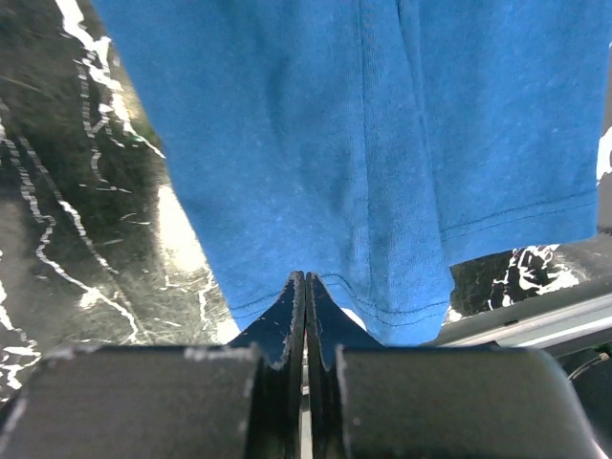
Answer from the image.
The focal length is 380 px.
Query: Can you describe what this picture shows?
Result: A blue piece of fabric lies partly folded on a dark, glossy surface with white marble-like veins, with black gripper fingers at the bottom of the view.
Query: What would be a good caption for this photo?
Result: A gripper reaches toward soft fabric on a shiny veined surface.
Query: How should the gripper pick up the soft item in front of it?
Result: Pinch a hem or a raised fold gently and lift slowly so that it doesn't slip or bunch up.
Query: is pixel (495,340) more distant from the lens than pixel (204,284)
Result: Yes
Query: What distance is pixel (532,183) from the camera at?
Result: 198 mm
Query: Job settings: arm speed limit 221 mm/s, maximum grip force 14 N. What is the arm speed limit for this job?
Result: The arm speed limit is 221 mm/s.
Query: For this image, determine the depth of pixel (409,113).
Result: 157 mm
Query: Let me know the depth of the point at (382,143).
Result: 158 mm
